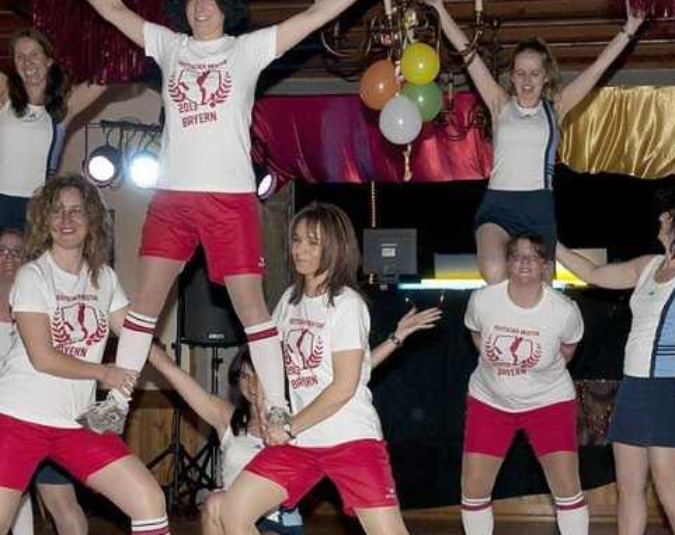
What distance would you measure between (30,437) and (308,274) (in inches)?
42.1

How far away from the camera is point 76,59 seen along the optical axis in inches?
285

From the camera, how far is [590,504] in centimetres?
939

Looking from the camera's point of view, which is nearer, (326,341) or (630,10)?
(326,341)

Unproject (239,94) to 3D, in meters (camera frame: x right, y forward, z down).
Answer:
(-0.34, 4.87, -0.60)

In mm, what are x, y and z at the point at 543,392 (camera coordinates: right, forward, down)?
(839, 5710, 508)

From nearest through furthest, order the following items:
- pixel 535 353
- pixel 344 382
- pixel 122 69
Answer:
pixel 344 382, pixel 535 353, pixel 122 69

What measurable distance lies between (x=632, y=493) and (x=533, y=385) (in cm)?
64

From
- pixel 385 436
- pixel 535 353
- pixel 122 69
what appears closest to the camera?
pixel 535 353

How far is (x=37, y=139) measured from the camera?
19.7 feet

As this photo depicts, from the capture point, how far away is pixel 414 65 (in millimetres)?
6596

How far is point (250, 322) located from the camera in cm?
482

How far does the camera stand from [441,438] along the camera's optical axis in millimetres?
9047

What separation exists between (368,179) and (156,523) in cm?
536

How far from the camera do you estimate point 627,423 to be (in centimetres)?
573

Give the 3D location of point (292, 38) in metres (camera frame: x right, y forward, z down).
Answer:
(-0.16, 4.85, -0.79)

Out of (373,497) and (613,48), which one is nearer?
(373,497)

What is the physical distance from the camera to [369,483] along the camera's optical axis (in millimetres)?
4317

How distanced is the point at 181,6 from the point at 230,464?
1669mm

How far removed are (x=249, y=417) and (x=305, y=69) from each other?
5059 mm

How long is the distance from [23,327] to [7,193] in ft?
5.18

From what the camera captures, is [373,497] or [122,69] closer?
[373,497]

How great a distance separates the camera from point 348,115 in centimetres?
957
